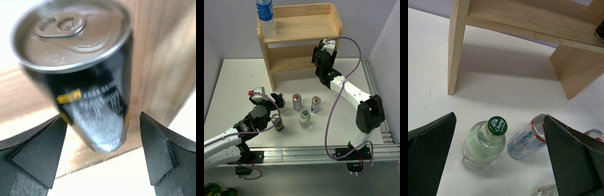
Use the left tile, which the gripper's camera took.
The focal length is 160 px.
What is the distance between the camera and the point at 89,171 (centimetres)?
Roughly 18.0 centimetres from the viewpoint.
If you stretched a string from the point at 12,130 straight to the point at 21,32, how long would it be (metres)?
It comes to 0.177 metres.
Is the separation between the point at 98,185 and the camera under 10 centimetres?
Nope
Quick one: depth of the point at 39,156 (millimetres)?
It's 94 millimetres away.
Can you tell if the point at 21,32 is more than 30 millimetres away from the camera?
Yep
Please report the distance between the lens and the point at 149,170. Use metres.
Roughly 0.112 metres.
